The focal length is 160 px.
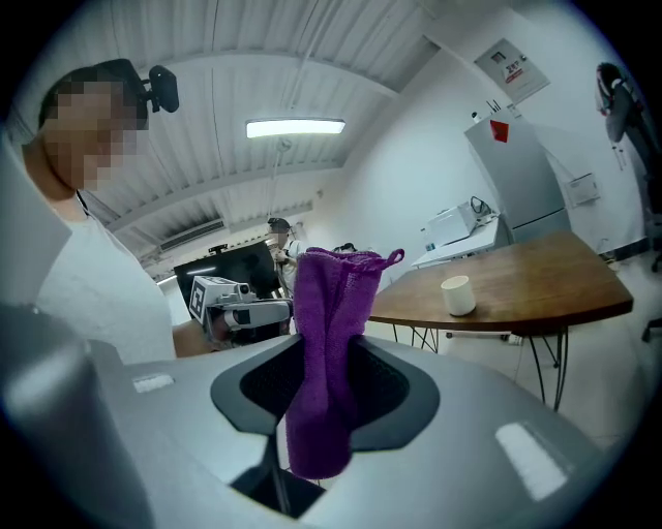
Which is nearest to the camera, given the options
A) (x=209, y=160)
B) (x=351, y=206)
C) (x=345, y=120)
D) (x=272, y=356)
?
(x=272, y=356)

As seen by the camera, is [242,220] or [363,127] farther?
[242,220]

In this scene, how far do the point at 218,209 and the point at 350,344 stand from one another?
3.732m

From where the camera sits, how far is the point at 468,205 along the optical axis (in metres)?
1.139

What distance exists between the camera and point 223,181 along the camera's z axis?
2058 mm

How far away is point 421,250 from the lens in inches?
90.95

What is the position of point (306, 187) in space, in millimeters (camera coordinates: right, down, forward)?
(-591, -1824, 3649)

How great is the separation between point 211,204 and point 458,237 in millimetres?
3801

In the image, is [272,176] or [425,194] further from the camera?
[272,176]

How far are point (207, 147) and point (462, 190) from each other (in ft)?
10.700

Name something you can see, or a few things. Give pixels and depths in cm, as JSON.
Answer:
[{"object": "cloth", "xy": [328, 342], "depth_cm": 9.4}, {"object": "mug", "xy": [455, 294], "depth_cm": 37.9}]

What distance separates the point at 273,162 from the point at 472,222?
289.8 cm

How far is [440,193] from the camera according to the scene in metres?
1.751

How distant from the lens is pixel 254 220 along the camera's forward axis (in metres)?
3.949

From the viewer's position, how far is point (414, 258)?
2.477 metres

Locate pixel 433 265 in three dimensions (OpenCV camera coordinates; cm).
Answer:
(72.7, 3.1, 97.9)

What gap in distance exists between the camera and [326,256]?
10.0 centimetres

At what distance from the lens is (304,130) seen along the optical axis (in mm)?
1526
